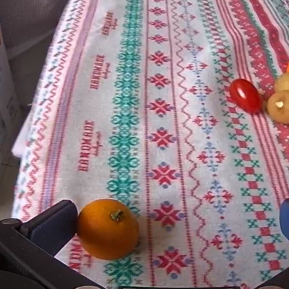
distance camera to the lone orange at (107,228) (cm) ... 13.3
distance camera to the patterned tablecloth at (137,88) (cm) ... 23.4
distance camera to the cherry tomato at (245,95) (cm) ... 23.5
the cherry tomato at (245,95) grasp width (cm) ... 2.0
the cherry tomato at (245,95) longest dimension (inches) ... 1.2
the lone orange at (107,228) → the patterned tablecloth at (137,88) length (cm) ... 12.6
